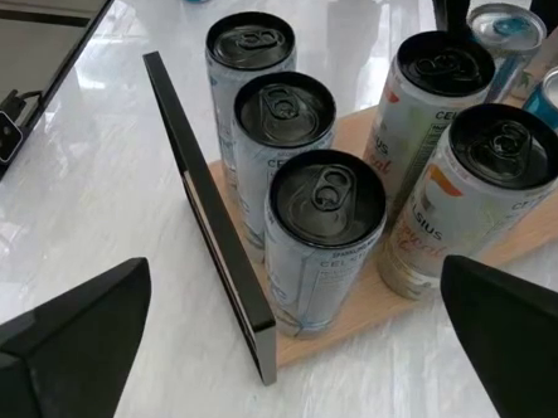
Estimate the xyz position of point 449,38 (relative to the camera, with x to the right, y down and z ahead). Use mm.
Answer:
(100, -101, 248)

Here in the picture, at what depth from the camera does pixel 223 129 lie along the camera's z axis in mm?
282

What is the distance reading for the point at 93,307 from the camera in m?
0.07

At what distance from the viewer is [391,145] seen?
0.28 metres

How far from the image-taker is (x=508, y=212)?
211 millimetres

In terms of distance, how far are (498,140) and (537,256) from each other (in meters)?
0.24

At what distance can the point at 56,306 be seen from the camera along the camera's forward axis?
0.07 meters

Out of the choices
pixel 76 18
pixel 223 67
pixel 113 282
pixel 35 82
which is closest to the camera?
pixel 113 282

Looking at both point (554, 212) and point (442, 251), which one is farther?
point (554, 212)

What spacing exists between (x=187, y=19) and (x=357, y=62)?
256 mm

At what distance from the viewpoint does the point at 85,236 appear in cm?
40.2

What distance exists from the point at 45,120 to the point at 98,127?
0.232 feet

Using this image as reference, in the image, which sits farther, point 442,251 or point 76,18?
point 76,18

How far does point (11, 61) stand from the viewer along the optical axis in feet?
5.61

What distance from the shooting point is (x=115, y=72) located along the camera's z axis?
0.53 m

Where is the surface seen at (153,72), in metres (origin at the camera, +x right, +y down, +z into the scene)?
(-0.083, -0.089, 0.265)

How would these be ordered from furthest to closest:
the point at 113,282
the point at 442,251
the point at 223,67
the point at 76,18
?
the point at 76,18 > the point at 442,251 > the point at 223,67 > the point at 113,282

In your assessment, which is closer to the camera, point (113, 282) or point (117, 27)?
point (113, 282)

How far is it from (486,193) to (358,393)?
0.20 meters

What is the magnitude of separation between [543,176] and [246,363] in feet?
0.83

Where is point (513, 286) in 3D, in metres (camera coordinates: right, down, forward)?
(0.052, 0.017, 0.092)

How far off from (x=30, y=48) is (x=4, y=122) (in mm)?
1666

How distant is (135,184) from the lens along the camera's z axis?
0.44 m
